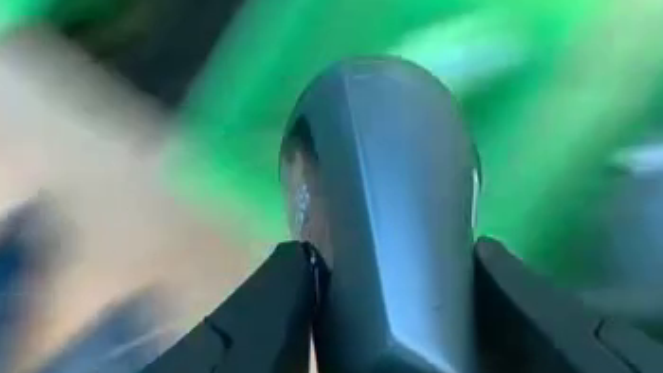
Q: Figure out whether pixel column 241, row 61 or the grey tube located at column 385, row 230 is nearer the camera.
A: The grey tube located at column 385, row 230
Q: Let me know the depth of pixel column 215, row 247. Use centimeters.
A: 29 cm
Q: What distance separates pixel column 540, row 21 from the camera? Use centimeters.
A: 25 cm
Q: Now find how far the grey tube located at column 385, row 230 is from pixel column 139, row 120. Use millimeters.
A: 252 mm
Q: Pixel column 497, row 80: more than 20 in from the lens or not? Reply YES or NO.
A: NO
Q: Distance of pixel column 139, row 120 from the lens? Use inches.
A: 12 in
